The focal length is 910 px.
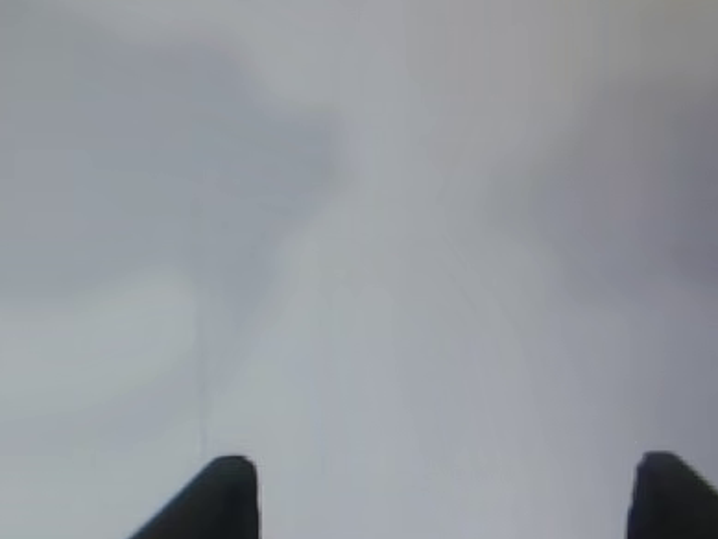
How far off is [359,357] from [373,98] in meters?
0.073

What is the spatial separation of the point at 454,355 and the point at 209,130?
0.093 metres

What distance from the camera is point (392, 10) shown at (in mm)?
257

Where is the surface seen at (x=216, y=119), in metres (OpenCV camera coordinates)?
(-0.039, -0.041, 0.253)

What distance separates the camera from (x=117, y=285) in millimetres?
252

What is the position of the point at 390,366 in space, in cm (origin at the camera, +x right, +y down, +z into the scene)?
(0.9, 2.8, 25.9)

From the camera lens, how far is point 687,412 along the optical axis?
0.268m

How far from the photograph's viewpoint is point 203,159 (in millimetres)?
253

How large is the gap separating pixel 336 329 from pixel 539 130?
0.082 m

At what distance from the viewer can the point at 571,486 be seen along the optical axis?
0.869 feet

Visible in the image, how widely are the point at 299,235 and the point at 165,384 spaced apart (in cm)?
5.5

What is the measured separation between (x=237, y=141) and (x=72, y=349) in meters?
0.071

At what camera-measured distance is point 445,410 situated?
0.261 meters

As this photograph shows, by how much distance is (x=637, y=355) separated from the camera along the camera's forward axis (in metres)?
0.266

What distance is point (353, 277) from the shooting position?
0.258 metres

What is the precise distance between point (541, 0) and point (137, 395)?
0.523 feet

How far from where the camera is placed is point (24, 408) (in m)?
0.251

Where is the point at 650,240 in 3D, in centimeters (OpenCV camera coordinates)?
(8.7, -0.9, 26.5)
